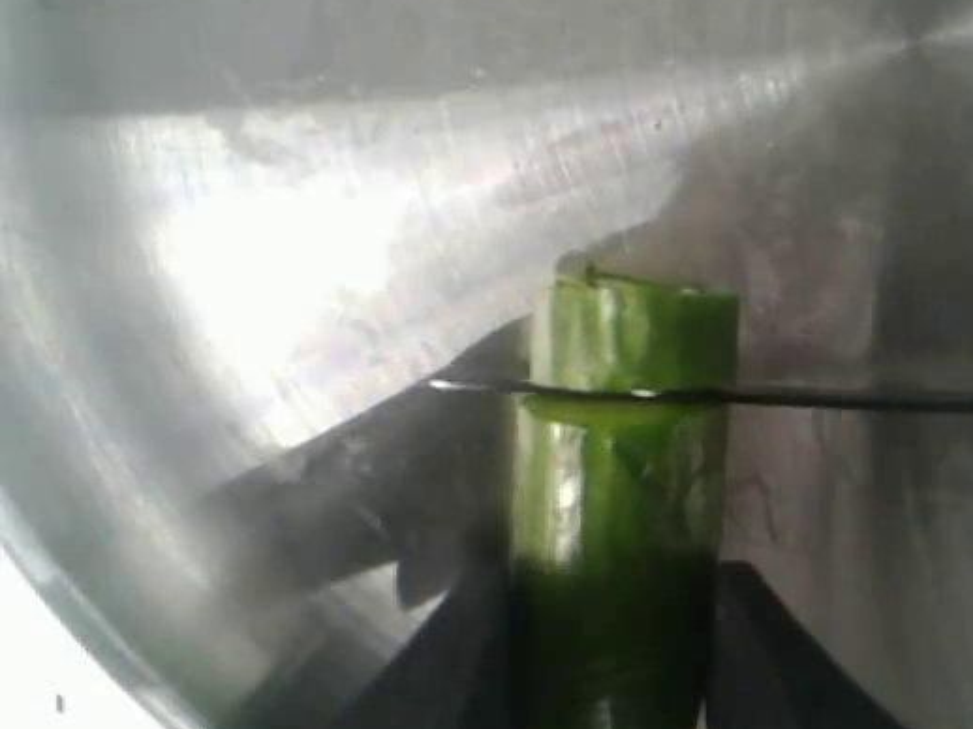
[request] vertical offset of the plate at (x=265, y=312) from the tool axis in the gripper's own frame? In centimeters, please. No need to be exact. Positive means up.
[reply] +4
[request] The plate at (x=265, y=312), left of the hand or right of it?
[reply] left
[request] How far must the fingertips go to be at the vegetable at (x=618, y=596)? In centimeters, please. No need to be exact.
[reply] 2
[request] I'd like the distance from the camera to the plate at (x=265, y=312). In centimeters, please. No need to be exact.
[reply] 12
